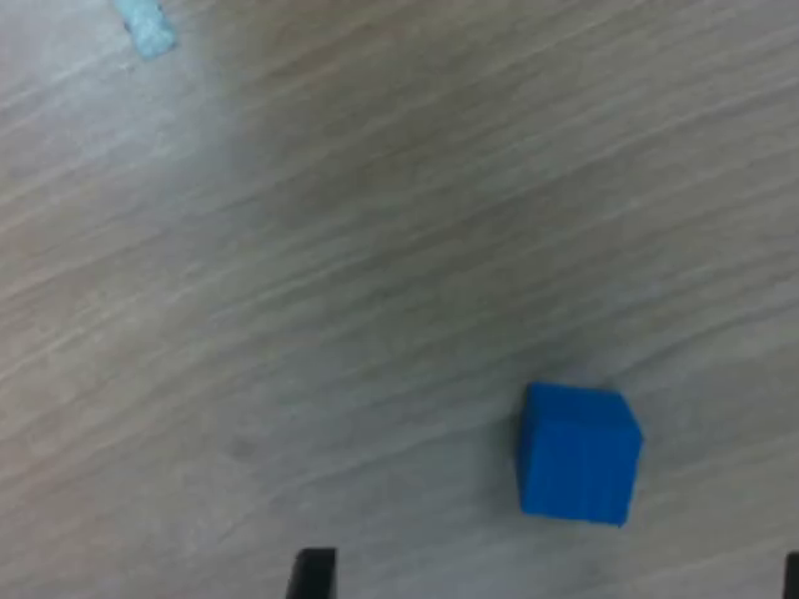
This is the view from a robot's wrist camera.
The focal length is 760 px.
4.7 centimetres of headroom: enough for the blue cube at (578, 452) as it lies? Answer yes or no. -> yes
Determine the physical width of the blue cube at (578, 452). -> around 2.9 centimetres
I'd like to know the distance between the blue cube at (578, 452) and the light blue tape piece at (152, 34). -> around 14.8 centimetres
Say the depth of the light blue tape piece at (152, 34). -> around 19.3 centimetres
